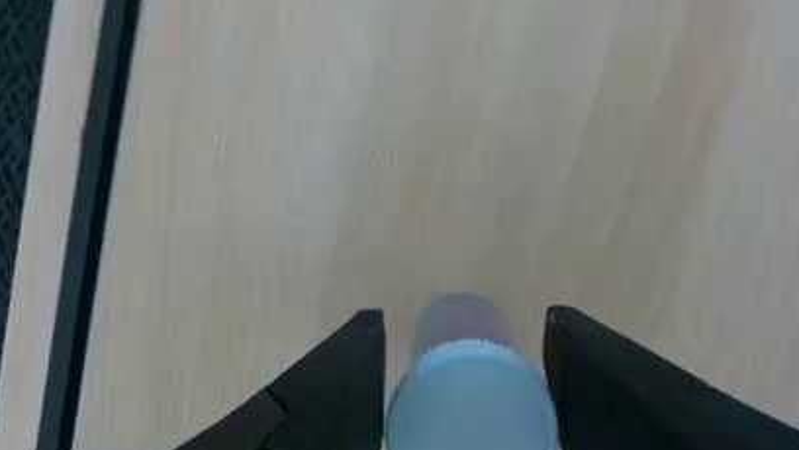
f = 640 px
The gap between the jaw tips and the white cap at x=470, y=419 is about 0.8 in.
